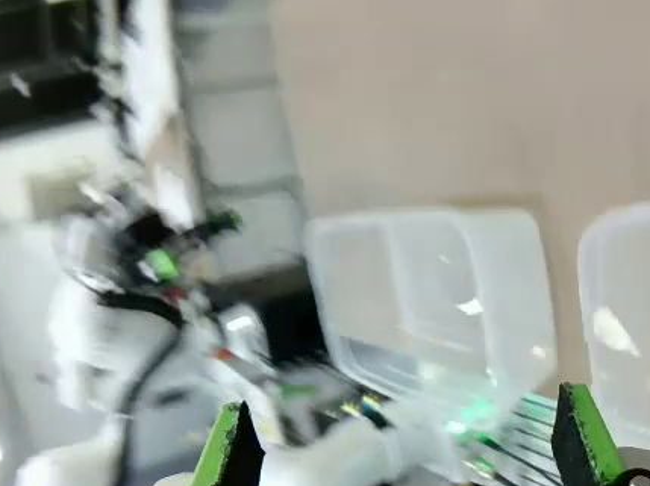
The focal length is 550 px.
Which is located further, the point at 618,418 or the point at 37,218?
the point at 37,218

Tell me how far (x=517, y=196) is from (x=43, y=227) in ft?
13.993

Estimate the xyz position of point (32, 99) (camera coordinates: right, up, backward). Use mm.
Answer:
(-2295, 1129, -3778)

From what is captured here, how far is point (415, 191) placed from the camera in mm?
647

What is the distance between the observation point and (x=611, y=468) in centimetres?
10.1

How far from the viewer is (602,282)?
1.382ft

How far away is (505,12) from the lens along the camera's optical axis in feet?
1.490

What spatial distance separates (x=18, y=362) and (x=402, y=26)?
14.948ft

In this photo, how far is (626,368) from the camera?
1.352ft

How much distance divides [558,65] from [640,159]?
0.109 meters

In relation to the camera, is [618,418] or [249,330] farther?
[249,330]

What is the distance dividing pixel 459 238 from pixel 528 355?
150 millimetres

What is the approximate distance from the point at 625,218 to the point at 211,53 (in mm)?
3134

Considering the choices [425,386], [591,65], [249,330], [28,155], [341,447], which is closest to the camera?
[591,65]

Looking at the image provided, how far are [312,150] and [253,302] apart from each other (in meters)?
1.051

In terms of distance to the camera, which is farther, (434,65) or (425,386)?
(425,386)

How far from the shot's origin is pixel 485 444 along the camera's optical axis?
0.785 metres

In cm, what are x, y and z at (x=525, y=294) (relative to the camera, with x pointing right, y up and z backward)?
(19.3, -4.9, -50.5)

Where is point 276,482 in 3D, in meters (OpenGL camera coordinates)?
(-0.071, -0.318, -0.687)

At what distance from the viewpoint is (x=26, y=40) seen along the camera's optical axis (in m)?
3.652

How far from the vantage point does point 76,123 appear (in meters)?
3.964

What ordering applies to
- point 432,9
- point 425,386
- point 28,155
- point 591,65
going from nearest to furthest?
point 591,65, point 432,9, point 425,386, point 28,155

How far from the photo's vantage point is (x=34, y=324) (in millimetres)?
4070
